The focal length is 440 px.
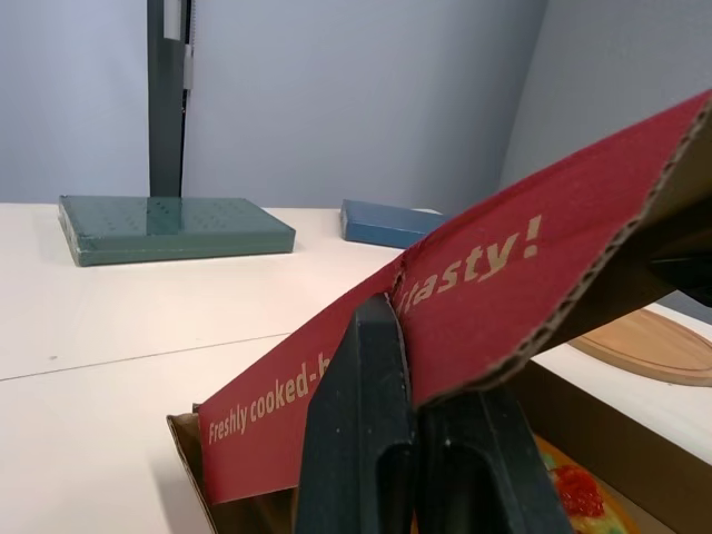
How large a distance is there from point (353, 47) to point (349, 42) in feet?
0.035

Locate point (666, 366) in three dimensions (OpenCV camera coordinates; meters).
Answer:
(0.292, 0.094, 0.408)

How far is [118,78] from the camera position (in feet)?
2.159

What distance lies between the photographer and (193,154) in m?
0.791

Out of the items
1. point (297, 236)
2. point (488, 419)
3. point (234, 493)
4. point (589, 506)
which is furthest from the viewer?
point (297, 236)

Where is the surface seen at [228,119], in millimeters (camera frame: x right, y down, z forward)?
(-235, -270, 798)

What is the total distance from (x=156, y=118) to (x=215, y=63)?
0.472 feet

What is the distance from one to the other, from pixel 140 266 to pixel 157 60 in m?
0.422

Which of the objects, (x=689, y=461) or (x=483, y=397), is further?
(x=689, y=461)

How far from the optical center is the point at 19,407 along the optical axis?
0.230 meters

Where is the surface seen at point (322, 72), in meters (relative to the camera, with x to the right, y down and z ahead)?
(-0.067, -0.373, 0.838)

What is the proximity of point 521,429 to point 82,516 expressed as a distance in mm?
200

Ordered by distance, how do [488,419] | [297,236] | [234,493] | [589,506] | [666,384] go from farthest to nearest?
1. [297,236]
2. [666,384]
3. [589,506]
4. [234,493]
5. [488,419]

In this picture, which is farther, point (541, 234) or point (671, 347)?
point (671, 347)

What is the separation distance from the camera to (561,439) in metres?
0.274

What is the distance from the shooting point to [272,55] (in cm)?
78.7

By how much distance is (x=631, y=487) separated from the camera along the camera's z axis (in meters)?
0.246

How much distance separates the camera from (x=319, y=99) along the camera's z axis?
2.815 ft

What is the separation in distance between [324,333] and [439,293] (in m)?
0.049

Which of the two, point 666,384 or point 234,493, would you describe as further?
point 666,384

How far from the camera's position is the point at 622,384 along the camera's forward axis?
0.381 meters

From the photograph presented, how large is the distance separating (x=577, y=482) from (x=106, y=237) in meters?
0.412

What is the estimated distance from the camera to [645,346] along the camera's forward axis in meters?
0.441
